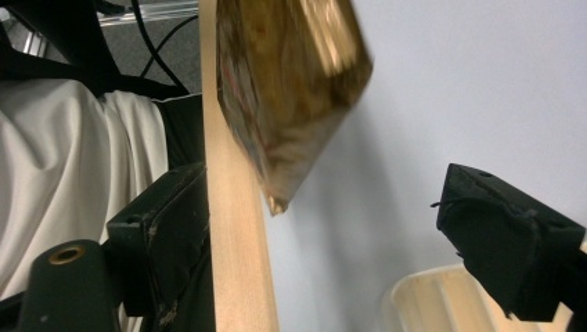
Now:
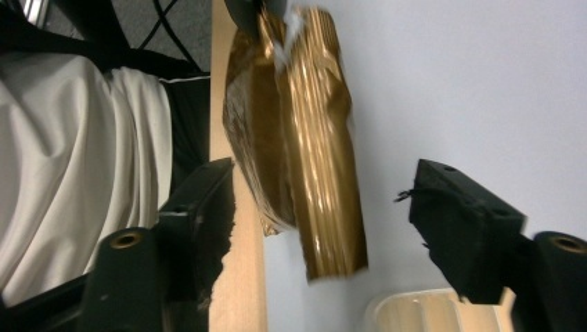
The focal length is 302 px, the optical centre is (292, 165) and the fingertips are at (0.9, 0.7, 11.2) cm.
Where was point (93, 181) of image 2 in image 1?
[88, 192]
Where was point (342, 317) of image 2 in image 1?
[360, 311]
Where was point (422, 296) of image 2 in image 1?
[439, 274]
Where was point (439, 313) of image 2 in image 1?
[459, 291]
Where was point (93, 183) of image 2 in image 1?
[88, 196]
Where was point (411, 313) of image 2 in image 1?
[430, 292]
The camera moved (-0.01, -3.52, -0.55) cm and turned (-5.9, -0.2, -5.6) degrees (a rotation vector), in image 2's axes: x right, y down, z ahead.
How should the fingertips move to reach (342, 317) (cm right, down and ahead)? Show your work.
Same point in image 1: (360, 311)
Lens distortion: small
Corrected for the turn = (360, 311) rotated by (5.9, 0.2, 5.6) degrees = (346, 280)
Shift in y = 280 - 317 = -37 px
Pixels from centre = 280 - 165 = 115 px
Depth = (focal length * move down - pixels from centre * move ahead) / shift = (302 * (-3.52) - 115 * (-0.55)) / (-37) = (-1063.04 - (-63.25)) / (-37) = -999.79 / (-37) = 27.0 cm
Right of the camera = (x - centre x) * depth / focal length = (342 - 292) * 27.0 / 302 = 4.5 cm
Down from the camera = (y - centre y) * depth / focal length = (317 - 165) * 27.0 / 302 = 13.6 cm
From the fingertips = (right, down, depth) - fingertips = (4.5, 13.6, 27.0) - (0.9, 0.7, 11.2) = (3.6, 12.9, 15.8) cm
If I closed now, would that point be between the fingertips? no
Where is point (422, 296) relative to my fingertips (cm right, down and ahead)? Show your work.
Same point in image 1: (439, 274)
Lens distortion: small
Corrected for the turn = (439, 274) rotated by (5.9, 0.2, 5.6) degrees = (426, 253)
Shift in y = 253 - 296 = -43 px
Pixels from centre = 253 - 165 = 88 px
Depth = (focal length * move down - pixels from centre * move ahead) / shift = (302 * (-3.52) - 88 * (-0.55)) / (-43) = (-1063.04 - (-48.4)) / (-43) = -1014.64 / (-43) = 23.6 cm
Right of the camera = (x - centre x) * depth / focal length = (422 - 292) * 23.6 / 302 = 10.2 cm
Down from the camera = (y - centre y) * depth / focal length = (296 - 165) * 23.6 / 302 = 10.2 cm
From the fingertips = (right, down, depth) - fingertips = (10.2, 10.2, 23.6) - (0.9, 0.7, 11.2) = (9.3, 9.5, 12.4) cm
If I closed now, would that point be between the fingertips? no
